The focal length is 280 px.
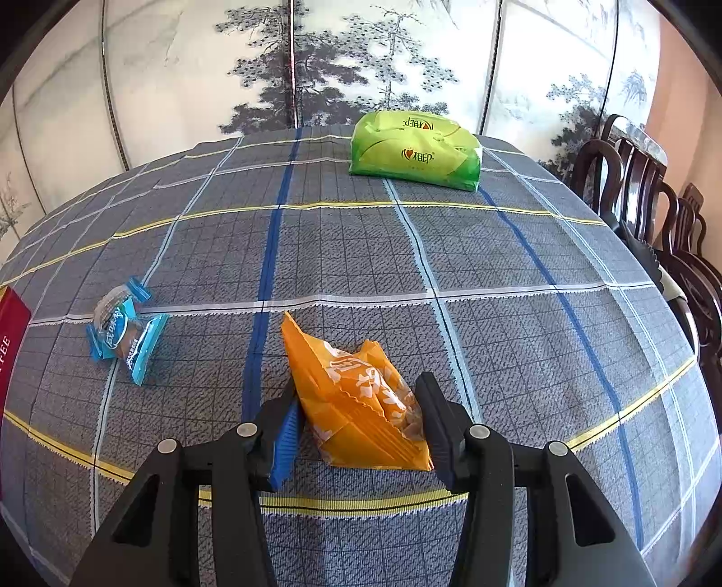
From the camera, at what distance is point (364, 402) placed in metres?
0.085

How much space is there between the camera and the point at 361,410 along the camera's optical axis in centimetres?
8.4

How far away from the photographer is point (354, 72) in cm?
43.9

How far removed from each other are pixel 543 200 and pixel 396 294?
265mm

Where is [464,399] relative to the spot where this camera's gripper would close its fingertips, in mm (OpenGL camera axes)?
(48, -9, 6)

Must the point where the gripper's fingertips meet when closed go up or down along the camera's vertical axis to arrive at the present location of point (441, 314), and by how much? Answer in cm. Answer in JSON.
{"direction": "up", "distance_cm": 3.2}

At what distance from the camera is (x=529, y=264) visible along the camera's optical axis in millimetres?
190

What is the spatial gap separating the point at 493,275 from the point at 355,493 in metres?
0.161

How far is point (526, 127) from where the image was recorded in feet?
1.942

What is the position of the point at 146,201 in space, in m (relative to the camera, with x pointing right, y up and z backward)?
(-0.272, 0.132, -0.253)

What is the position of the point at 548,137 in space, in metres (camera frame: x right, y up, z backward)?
(0.593, 0.537, -0.609)

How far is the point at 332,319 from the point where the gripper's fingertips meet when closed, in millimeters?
40

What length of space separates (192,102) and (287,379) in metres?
0.671

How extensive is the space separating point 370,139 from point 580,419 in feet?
0.923

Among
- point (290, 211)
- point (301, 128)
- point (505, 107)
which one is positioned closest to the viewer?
point (290, 211)

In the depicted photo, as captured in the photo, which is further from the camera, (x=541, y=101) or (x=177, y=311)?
(x=541, y=101)

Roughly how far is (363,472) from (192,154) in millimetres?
499

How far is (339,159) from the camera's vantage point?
29.8 cm

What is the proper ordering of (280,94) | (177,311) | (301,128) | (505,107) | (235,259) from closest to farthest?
(177,311) < (235,259) < (301,128) < (280,94) < (505,107)

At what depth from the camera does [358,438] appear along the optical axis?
8.2 cm

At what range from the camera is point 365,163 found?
9.89 inches

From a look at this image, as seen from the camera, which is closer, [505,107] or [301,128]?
[301,128]

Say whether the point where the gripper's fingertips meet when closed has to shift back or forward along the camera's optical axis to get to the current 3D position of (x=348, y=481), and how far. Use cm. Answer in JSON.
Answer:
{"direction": "back", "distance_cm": 3.1}

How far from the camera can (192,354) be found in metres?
0.132

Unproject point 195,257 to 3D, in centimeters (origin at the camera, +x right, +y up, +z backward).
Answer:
(-12.7, 3.7, -18.3)

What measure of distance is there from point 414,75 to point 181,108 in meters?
0.546
